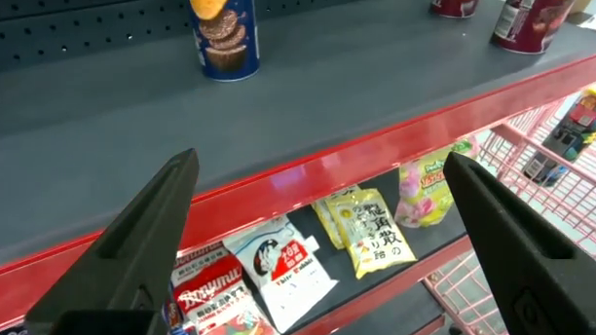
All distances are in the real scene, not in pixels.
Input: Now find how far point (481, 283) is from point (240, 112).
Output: 1.175 m
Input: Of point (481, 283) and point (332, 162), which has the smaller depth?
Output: Point (332, 162)
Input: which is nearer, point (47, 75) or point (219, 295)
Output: Point (47, 75)
